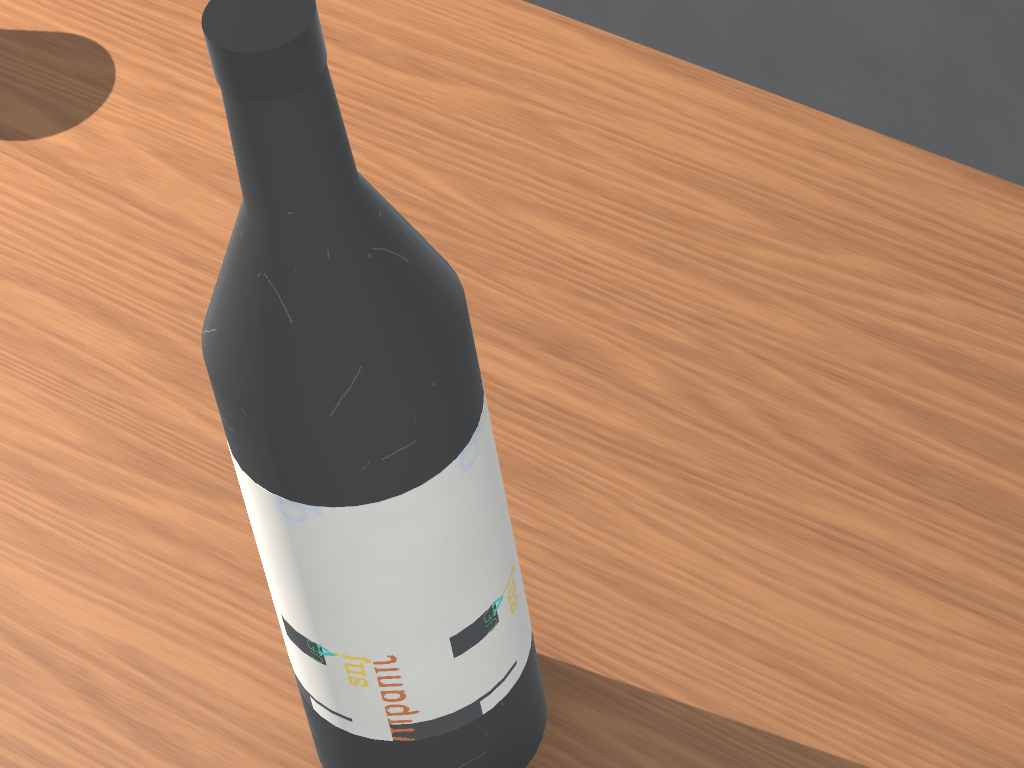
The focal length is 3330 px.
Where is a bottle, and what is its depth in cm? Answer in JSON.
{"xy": [360, 431], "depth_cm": 91.9}
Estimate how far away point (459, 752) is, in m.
1.030
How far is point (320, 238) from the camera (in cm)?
89.4
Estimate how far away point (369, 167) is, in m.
1.259
